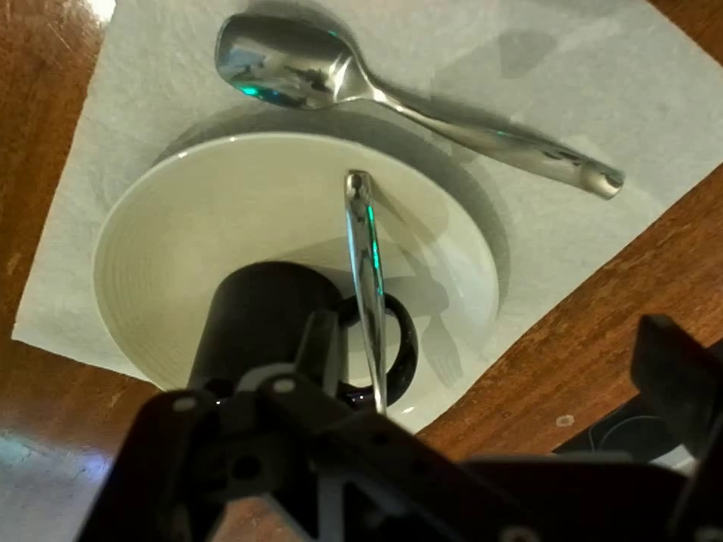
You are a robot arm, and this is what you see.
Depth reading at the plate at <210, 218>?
288 millimetres

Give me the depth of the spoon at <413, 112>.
253 millimetres

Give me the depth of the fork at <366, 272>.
258 millimetres

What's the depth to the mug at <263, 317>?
280 millimetres

